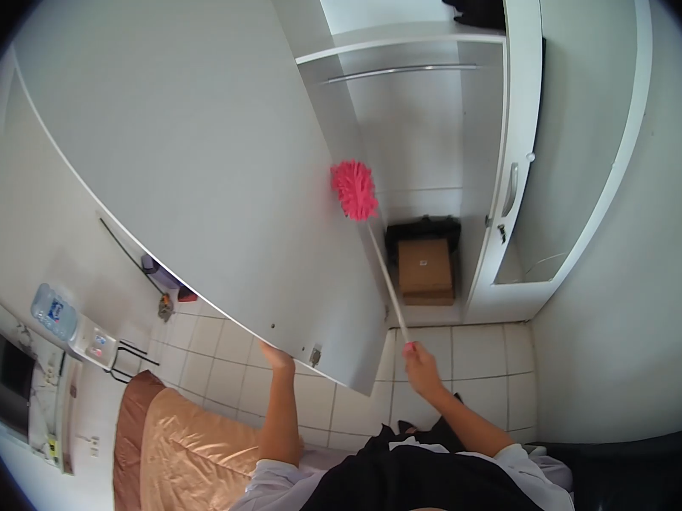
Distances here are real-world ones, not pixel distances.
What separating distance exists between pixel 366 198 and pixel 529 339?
1271 millimetres

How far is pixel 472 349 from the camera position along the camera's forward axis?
118.9 cm

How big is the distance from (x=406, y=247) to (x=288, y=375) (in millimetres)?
981

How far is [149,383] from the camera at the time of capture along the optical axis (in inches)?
38.86

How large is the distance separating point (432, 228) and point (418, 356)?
0.924 m

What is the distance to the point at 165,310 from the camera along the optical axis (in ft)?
6.696

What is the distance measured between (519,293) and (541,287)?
0.102 meters

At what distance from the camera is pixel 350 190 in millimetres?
525

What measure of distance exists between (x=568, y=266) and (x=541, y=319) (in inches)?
17.69

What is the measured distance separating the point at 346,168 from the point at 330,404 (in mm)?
1209

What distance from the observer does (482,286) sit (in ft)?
2.898

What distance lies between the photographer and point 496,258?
2.393 ft

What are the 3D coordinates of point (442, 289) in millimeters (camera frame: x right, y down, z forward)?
(485, 165, 1183)

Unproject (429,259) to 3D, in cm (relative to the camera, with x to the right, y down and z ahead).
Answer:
(43.2, 2.0, 122.7)

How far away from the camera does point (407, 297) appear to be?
1268 mm

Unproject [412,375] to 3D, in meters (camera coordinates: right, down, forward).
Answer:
(0.120, 0.203, 0.397)

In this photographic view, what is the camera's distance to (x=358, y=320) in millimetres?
883

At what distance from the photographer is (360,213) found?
0.515 m
